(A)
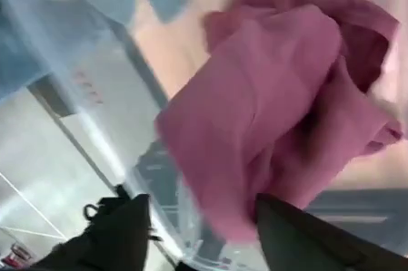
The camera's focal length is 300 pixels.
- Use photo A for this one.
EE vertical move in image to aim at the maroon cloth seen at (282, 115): Up
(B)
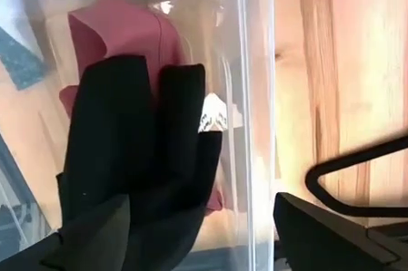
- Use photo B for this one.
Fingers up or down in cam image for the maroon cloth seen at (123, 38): Up
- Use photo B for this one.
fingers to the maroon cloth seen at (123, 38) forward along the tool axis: 4 in
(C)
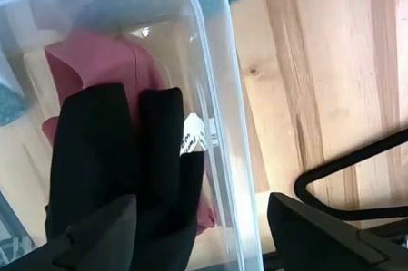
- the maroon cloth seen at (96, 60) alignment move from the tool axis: Left 3 in; up 2 in
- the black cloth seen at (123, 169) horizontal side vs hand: Left
